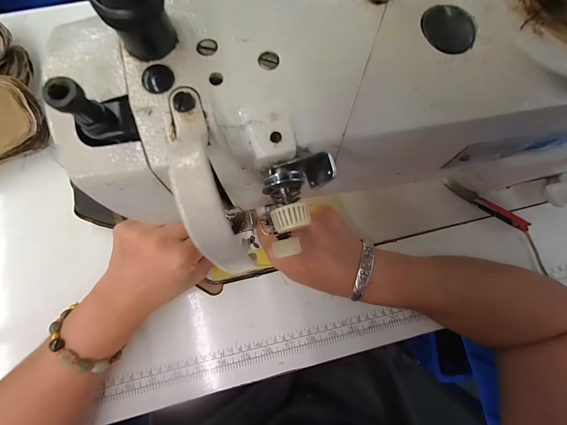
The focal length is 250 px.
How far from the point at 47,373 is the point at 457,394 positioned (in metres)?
0.88

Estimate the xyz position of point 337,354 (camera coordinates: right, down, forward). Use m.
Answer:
(0.062, 0.163, 0.283)

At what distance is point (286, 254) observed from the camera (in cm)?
17.3

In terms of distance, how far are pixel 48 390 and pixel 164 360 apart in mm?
94

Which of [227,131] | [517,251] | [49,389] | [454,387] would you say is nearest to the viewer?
[227,131]

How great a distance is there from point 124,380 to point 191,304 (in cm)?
10.2

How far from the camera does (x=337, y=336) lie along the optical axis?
287 millimetres

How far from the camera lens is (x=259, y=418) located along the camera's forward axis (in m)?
0.35

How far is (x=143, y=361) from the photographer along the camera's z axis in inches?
10.79

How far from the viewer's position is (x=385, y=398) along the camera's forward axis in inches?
16.60

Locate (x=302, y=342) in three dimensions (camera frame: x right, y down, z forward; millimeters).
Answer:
(21, 149, 284)

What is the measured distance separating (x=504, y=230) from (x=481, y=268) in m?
0.09

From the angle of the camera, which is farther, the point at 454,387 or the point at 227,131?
the point at 454,387

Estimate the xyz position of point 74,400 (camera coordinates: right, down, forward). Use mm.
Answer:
(-188, 169, 224)

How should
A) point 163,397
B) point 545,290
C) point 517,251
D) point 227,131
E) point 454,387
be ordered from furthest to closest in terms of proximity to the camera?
point 454,387
point 517,251
point 163,397
point 545,290
point 227,131

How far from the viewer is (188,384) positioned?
0.27m

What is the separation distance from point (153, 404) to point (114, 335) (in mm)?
103

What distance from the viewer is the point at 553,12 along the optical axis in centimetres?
9.7

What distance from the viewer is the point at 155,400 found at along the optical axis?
268 mm

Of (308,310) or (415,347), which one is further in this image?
(415,347)

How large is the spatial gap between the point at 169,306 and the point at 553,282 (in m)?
0.40

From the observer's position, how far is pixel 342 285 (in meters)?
0.23

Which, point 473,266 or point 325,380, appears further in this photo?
point 325,380
